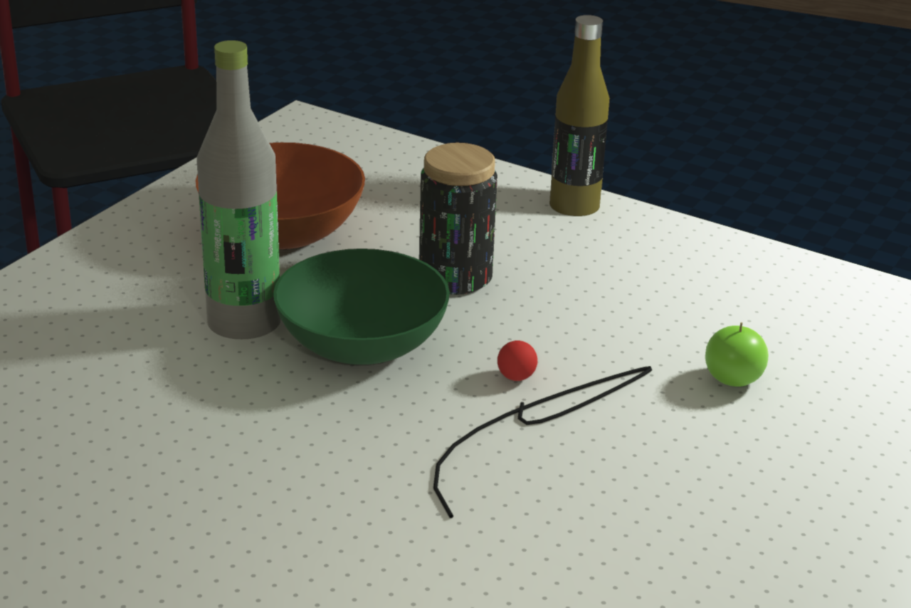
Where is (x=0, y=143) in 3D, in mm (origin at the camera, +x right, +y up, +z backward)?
(-1180, 416, -4038)

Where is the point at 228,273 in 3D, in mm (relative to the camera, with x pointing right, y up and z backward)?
(-224, 31, -1539)

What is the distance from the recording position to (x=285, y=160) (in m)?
1.82

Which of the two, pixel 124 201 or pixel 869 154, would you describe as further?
pixel 869 154

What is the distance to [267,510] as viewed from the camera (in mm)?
1351

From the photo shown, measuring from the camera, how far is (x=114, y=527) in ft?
4.35

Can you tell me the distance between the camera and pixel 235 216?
150.4 centimetres

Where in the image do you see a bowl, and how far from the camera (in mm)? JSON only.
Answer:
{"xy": [361, 304], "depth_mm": 1622}

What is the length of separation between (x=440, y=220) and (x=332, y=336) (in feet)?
0.68

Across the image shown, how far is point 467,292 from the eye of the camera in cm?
166.5

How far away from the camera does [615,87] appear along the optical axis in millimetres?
4457

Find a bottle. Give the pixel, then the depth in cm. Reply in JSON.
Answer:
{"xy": [238, 208], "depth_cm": 150.0}

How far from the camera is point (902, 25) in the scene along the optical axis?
4921 mm

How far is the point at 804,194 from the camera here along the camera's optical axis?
12.880 ft

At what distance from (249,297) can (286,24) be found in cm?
336.3

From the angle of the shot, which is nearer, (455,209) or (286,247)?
(455,209)

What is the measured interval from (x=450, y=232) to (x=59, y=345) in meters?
0.41

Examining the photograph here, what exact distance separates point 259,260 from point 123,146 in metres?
1.56

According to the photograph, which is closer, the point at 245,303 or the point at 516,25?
the point at 245,303
